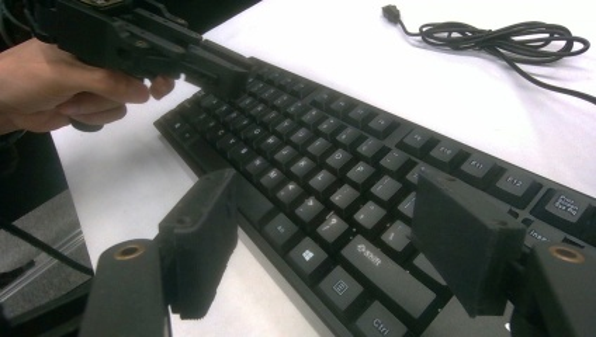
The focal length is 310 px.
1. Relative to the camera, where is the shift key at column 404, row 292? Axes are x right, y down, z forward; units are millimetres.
(47, 55, 134)
